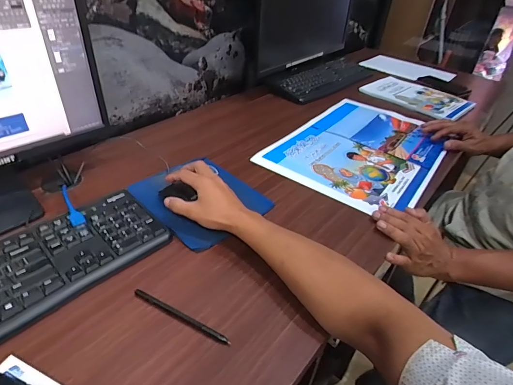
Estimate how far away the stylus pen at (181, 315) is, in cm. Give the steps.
Edge pixels: (134, 291), (230, 344)
True size parallel to the image plane ≈ 13.2 cm
Apparent size = √((230 − 134)² + (344 − 291)²) = 110 px
Focal length ≈ 340 px
Distance from the camera = focal length × true size ÷ apparent size = 340 × 13.2 ÷ 110 = 40.8 cm
